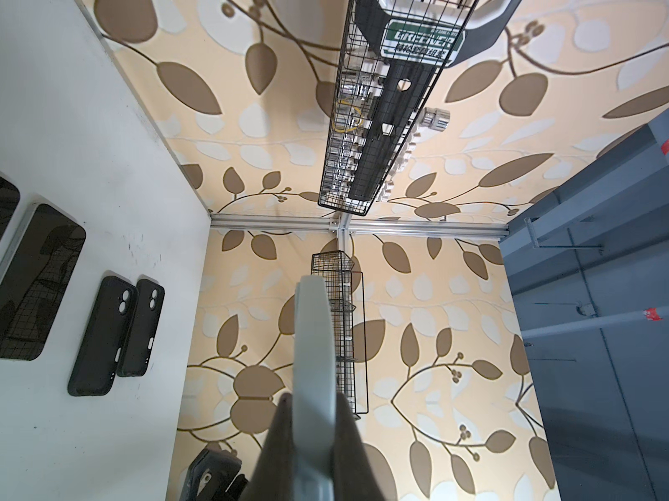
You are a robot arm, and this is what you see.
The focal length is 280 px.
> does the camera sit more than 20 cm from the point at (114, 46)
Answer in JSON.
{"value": true}
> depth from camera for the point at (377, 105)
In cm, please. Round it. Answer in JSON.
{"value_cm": 32}
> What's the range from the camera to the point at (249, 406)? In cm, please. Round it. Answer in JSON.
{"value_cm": 72}
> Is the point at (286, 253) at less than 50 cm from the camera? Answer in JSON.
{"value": false}
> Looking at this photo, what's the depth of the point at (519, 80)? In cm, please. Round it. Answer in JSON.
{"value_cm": 49}
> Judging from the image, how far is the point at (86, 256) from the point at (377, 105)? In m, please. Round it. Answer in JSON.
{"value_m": 0.41}
